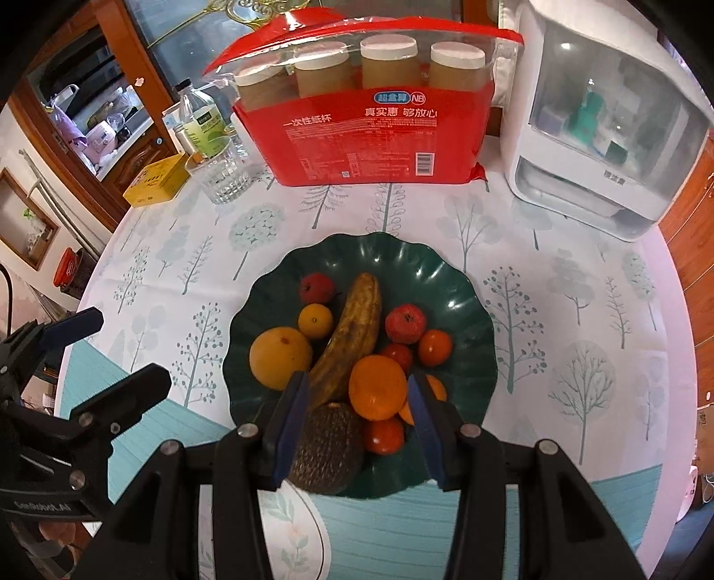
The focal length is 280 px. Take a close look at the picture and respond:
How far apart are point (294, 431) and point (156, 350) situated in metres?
0.307

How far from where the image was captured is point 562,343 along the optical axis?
217 millimetres

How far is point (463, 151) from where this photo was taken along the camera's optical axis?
262mm

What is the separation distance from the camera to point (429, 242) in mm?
287

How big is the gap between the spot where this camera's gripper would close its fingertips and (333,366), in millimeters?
77

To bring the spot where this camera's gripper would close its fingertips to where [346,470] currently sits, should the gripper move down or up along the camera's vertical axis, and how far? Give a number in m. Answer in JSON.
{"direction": "down", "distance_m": 0.071}

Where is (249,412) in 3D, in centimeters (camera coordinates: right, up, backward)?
(-9.7, -9.5, -21.8)

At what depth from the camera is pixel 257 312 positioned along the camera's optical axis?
0.260m

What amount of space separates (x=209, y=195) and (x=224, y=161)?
0.069m

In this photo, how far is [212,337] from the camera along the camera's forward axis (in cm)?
27.7

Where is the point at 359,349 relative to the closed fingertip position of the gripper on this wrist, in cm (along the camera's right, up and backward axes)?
(0.0, 0.4, -8.0)

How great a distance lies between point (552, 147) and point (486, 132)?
8.71 inches

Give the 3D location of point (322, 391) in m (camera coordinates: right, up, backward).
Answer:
(-0.027, -0.064, -0.198)

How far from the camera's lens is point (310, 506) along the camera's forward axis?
193mm

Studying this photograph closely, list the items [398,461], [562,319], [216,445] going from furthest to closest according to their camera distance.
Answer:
[562,319]
[398,461]
[216,445]

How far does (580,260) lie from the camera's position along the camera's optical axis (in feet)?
0.814

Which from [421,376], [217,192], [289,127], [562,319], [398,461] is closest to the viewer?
[421,376]

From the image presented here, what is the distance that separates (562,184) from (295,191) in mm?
360

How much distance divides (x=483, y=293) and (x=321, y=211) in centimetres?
21.7

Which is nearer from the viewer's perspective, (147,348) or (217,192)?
(147,348)

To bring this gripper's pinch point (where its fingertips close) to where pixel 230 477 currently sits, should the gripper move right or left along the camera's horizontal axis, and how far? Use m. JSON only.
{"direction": "left", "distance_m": 0.035}

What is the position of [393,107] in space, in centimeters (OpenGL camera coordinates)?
(3.6, 20.0, -21.7)

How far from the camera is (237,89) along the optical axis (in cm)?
20.0

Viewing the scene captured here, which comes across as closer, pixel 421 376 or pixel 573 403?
pixel 421 376

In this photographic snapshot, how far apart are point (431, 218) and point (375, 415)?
22.9 centimetres

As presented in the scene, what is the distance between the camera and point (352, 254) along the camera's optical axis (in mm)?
271
